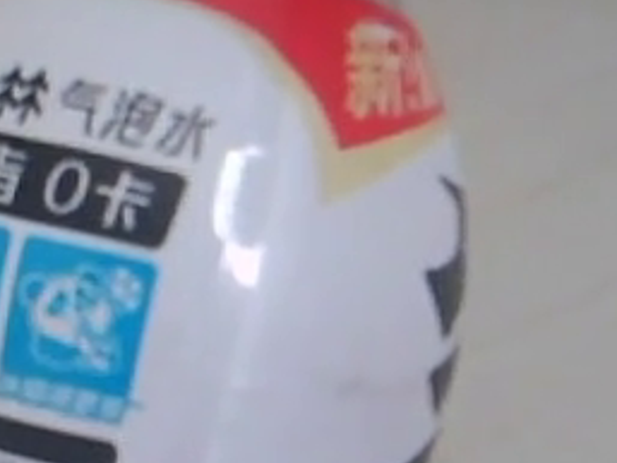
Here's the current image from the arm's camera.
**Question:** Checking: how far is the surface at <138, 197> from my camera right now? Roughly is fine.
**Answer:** about 10 cm

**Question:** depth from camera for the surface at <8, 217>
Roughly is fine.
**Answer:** about 10 cm

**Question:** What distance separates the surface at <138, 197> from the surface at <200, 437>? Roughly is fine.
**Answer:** about 2 cm

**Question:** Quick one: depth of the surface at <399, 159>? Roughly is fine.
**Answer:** about 11 cm

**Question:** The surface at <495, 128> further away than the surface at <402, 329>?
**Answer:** yep

